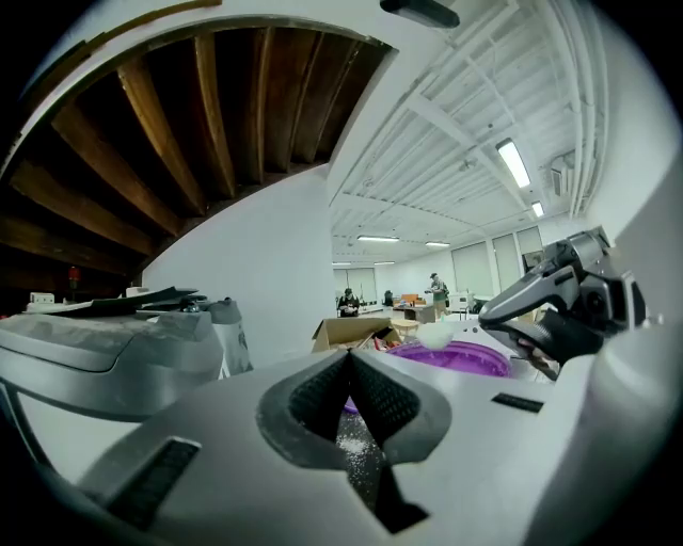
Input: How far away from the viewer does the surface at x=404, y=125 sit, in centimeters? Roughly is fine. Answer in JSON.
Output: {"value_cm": 120}
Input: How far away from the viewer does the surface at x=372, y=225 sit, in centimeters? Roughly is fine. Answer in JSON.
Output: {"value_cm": 364}
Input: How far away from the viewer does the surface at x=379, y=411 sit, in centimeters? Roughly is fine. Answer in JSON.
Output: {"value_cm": 7}
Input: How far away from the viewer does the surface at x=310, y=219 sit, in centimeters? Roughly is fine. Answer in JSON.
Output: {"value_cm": 153}
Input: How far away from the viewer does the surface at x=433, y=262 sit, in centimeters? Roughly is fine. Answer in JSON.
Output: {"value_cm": 496}
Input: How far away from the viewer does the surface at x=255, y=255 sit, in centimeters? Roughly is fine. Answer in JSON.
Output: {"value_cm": 125}
